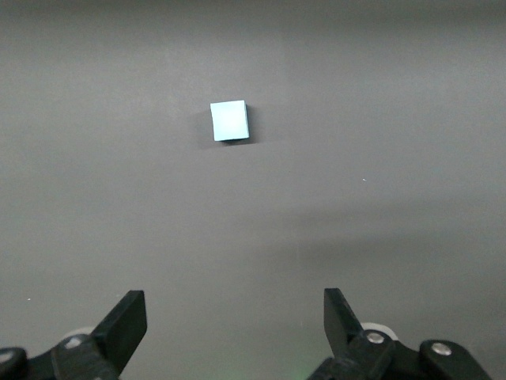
Query: To get the blue block at 229,114 straight ahead of the gripper, up or down in its camera view?
Result: up
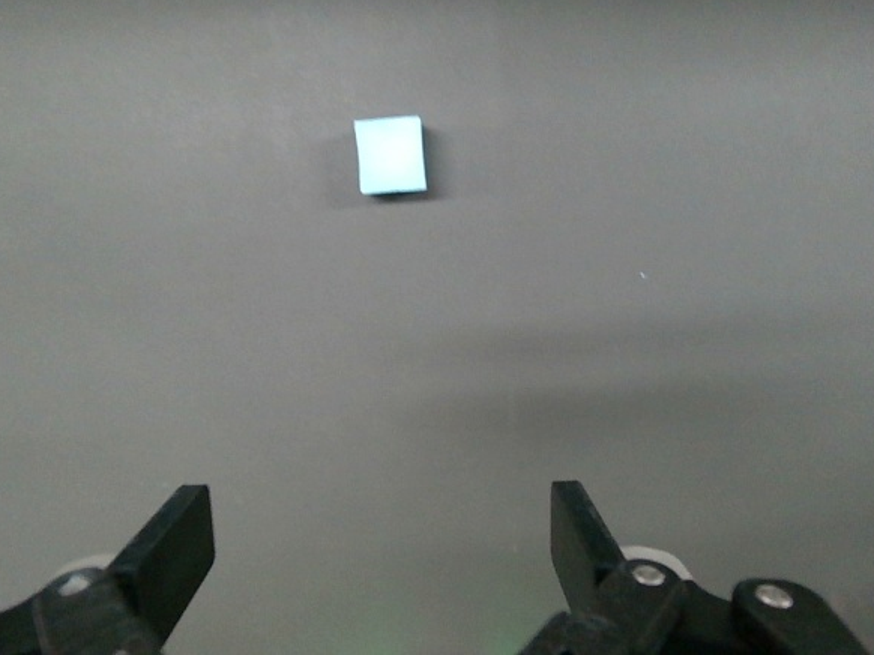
Query: To get the blue block at 391,140 straight ahead of the gripper, up or down in its camera view?
Result: up
